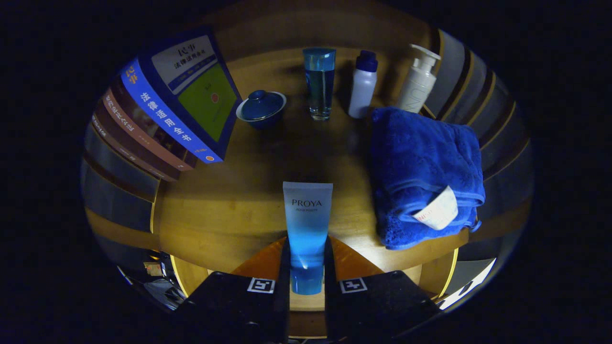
> Pixel column 387, row 128 — depth? In millimetres, please. Leave out the unit.
131
> The wooden bench at column 229, row 210 — depth? In millimetres, please. Leave out the unit.
176
> Pixel column 393, row 152 — depth? In millimetres, please. Leave out the unit.
121
> The folded blue towel at column 425, row 172 — depth? In millimetres, please. Leave out the unit.
104
> Pixel column 358, row 116 — depth? In millimetres, please. Leave out the unit.
225
> Pixel column 245, row 210 — depth? In millimetres, please. Leave out the unit.
175
> Which one is more distant from the lens: pixel column 343, row 263 or pixel column 253, row 103?
pixel column 253, row 103
> What is the Euclidean distance between pixel column 253, row 103 and the wooden bench at column 229, row 210? In millimetres, please. Leave out the unit.
172
